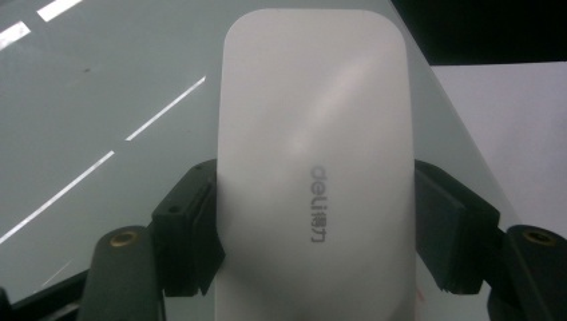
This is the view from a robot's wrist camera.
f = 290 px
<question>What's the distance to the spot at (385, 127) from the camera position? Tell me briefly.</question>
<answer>Its depth is about 8.8 cm.</answer>
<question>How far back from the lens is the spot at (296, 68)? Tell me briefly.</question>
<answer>8.8 cm.</answer>
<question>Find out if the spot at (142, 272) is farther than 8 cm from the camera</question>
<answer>no</answer>
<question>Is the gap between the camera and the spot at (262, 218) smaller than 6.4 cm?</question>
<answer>no</answer>
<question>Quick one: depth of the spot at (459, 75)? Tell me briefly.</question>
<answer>Depth: 44.5 cm.</answer>
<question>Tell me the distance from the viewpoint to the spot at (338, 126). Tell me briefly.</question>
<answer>About 8.6 cm.</answer>
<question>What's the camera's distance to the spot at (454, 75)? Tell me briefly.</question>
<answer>I'd say 45.1 cm.</answer>
